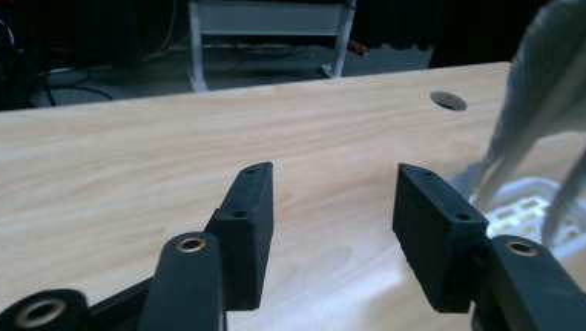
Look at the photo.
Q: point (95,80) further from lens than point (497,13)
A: yes
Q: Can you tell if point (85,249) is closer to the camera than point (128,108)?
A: yes
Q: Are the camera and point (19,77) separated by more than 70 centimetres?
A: yes
